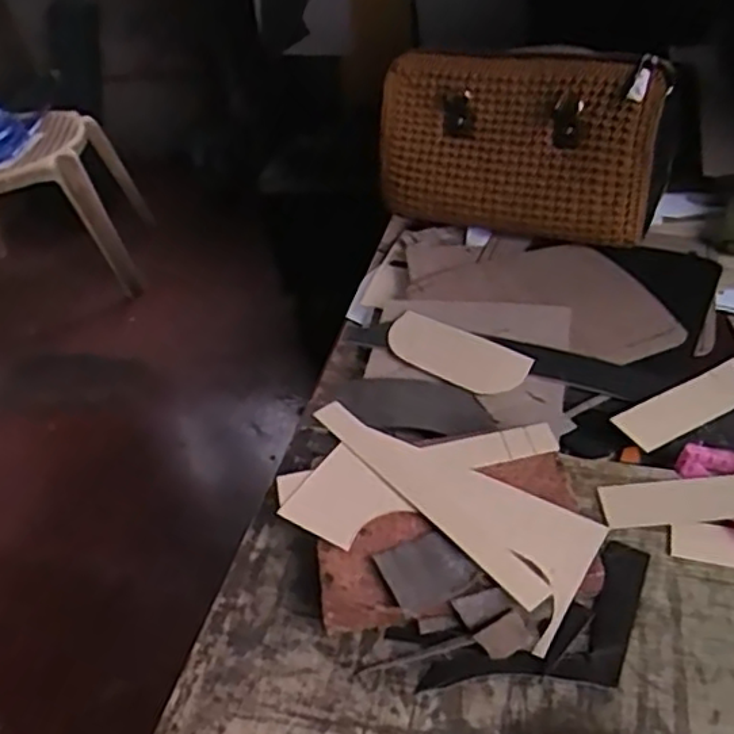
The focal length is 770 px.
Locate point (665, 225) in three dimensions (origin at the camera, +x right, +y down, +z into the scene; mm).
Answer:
(337, -160, 874)

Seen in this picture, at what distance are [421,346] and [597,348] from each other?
15.7 centimetres

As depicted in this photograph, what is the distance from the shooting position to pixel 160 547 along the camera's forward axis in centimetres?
179.7

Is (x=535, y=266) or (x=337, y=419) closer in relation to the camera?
(x=337, y=419)

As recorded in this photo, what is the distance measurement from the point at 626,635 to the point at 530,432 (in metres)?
0.17

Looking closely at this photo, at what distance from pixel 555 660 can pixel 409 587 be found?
0.323ft

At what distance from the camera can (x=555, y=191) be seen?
0.82m

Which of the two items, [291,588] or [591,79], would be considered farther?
[591,79]

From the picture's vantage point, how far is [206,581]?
173.4 cm

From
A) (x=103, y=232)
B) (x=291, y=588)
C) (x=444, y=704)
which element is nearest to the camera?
(x=444, y=704)

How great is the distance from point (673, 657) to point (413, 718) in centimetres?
16.3

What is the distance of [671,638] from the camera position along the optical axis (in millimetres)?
480

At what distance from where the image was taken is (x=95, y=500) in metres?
1.88

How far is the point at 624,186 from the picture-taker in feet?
2.52

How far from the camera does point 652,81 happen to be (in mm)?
732

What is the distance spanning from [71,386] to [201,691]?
1.72 m

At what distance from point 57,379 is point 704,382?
1805 millimetres

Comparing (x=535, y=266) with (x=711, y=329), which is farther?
(x=535, y=266)

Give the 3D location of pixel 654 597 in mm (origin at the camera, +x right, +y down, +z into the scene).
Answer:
(186, 150, 501)

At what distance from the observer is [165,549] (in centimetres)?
179.2

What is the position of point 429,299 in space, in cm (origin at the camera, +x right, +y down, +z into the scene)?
(6.2, -6.6, 76.5)

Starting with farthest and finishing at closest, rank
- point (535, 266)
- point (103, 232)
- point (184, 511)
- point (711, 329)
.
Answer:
point (103, 232) > point (184, 511) > point (535, 266) > point (711, 329)

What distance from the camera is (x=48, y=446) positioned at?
1969 mm
